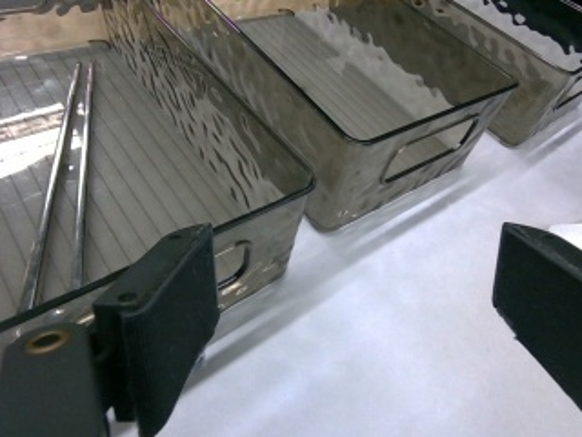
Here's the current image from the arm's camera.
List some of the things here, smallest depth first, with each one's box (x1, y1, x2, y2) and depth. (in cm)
- metal chopstick: [18, 62, 82, 313], 18.3 cm
- metal chopstick: [69, 62, 93, 290], 19.6 cm
- transparent gray plastic bin: [149, 0, 515, 231], 34.6 cm

